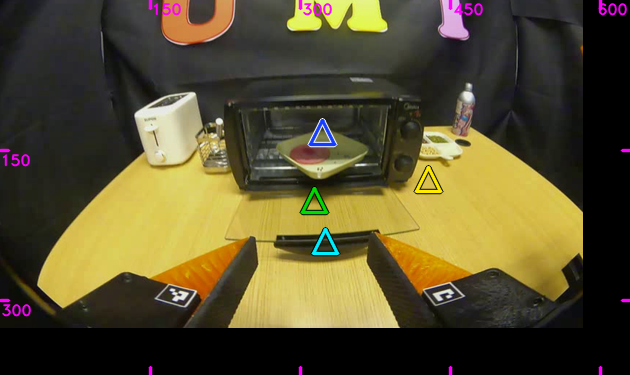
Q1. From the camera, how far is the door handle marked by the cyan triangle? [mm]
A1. Approx. 276 millimeters

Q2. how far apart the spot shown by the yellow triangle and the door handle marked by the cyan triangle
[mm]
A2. Approx. 280 millimeters

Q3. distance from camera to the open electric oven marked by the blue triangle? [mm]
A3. Approx. 491 millimeters

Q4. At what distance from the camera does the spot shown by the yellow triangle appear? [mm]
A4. Approx. 411 millimeters

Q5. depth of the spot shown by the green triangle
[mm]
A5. Approx. 398 millimeters

